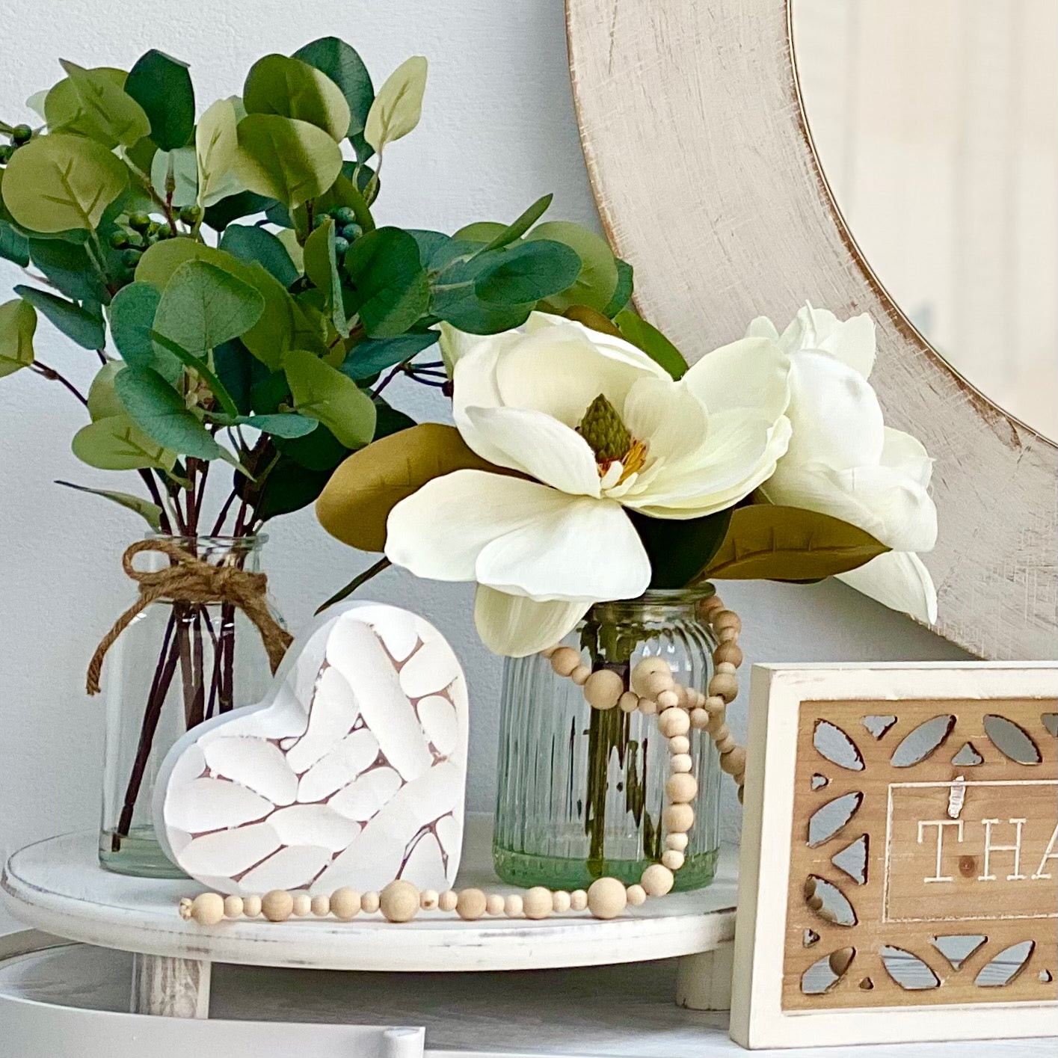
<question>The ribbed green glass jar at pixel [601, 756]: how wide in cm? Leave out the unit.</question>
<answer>11.0</answer>
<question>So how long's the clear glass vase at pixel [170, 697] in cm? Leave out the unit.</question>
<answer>17.3</answer>
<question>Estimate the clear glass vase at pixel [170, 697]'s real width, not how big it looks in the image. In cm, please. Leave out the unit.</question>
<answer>7.8</answer>
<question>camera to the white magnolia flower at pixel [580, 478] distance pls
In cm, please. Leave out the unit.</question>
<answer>93.2</answer>
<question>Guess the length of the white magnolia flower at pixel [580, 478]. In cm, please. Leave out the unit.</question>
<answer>20.0</answer>
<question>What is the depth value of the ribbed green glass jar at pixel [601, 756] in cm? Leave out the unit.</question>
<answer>99.2</answer>
